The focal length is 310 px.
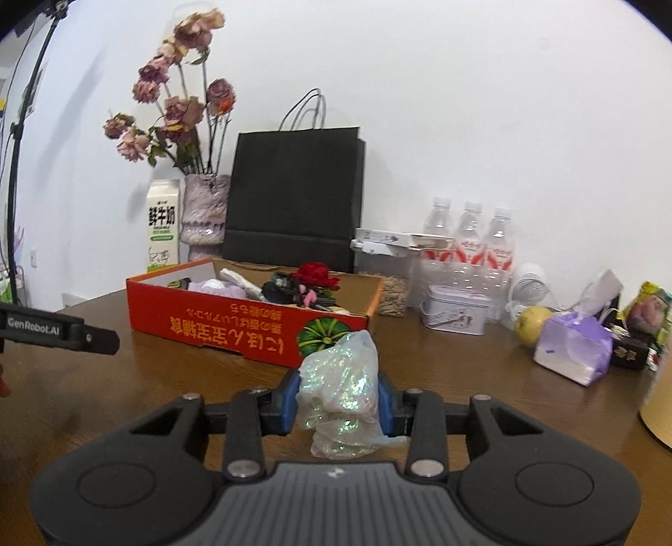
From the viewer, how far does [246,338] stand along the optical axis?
0.330 meters

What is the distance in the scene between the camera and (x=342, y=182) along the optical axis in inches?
19.59

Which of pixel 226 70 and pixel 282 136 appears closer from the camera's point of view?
pixel 282 136

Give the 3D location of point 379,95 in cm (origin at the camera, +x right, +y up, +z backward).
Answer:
(8.8, 43.7, -55.0)

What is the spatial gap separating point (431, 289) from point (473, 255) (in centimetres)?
11.7

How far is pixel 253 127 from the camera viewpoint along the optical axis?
2.056 feet

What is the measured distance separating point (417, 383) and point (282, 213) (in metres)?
0.381

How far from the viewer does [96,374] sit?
9.93 inches

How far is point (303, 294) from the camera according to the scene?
1.176 ft

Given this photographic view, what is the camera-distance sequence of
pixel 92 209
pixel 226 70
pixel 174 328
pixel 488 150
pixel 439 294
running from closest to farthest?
1. pixel 174 328
2. pixel 439 294
3. pixel 488 150
4. pixel 226 70
5. pixel 92 209

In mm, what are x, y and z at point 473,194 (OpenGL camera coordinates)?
(274, 217, -557)

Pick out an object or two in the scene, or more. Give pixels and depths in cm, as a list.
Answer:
- purple tissue pack [573,351]: 32.9 cm
- red cardboard box [235,324]: 32.8 cm
- yellow-green fruit [531,326]: 41.7 cm
- small tin [456,309]: 48.5 cm
- crumpled glittery translucent bag [342,382]: 12.4 cm
- red flower [316,273]: 36.5 cm

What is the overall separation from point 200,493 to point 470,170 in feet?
2.146

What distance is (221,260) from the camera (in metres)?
0.561

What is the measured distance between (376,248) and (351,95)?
360 mm

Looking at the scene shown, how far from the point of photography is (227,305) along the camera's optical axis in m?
0.323

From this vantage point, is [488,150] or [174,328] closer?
[174,328]

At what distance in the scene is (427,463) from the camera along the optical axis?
58 mm
